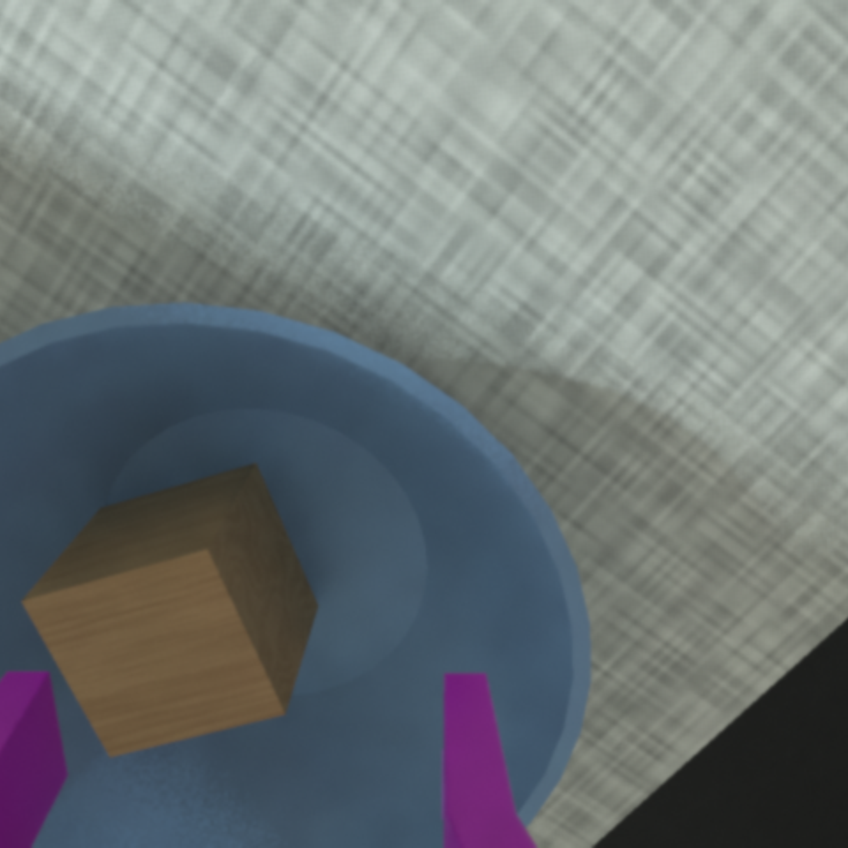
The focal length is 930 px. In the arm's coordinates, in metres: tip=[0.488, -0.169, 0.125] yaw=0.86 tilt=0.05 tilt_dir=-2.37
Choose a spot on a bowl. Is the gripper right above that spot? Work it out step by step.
Bowl: at (350, 514)
Going straight down, the gripper lands at: (327, 509)
Offset right in the picture ≈ 0.004 m
Offset up in the picture ≈ -0.002 m
Picture right, in the arm's axes = (cos(yaw), sin(yaw)) = (cos(0.86), sin(0.86)) = (0.652, 0.758)
Picture up, in the arm's axes = (-sin(yaw), cos(yaw)) = (-0.758, 0.652)
Move = offset right · picture right + offset up · picture up = 0.004 · (0.652, 0.758) + (-0.002) · (-0.758, 0.652) = (0.004, 0.002) m
Target = tip + move = (0.488, -0.169) + (0.004, 0.002) = (0.492, -0.167) m
Distance to move = √(0.004² + 0.002²) = 0.004 m
Lined up (within 0.02 m)? 0.004 < 0.02, so yes
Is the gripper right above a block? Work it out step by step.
Block: at (179, 612)
Going straight down, the gripper lands at: (327, 509)
Offset right in the picture ≈ -0.019 m
Offset up in the picture ≈ -0.002 m
Picture right, in the arm's axes = (cos(yaw), sin(yaw)) = (cos(0.86), sin(0.86)) = (0.652, 0.758)
Picture up, in the arm's axes = (-sin(yaw), cos(yaw)) = (-0.758, 0.652)
Move = offset right · picture right + offset up · picture up = -0.019 · (0.652, 0.758) + (-0.002) · (-0.758, 0.652) = (-0.011, -0.016) m
Target = tip + move = (0.488, -0.169) + (-0.011, -0.016) = (0.477, -0.185) m
Distance to move = √((-0.011)² + (-0.016)²) = 0.019 m
Lined up (within 0.02 m)? 0.019 < 0.02, so yes
